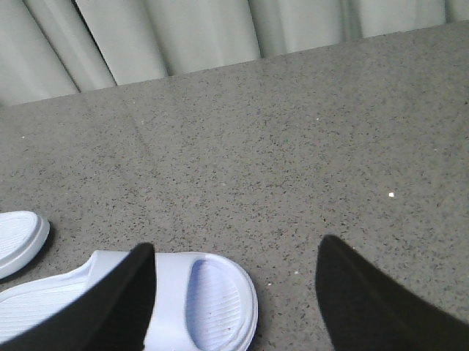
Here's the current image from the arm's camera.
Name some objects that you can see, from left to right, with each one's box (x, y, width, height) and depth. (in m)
- white slipper: [0, 211, 50, 68], 0.369 m
- white slipper: [0, 251, 257, 100], 0.282 m
- white curtain: [0, 0, 469, 105], 0.624 m

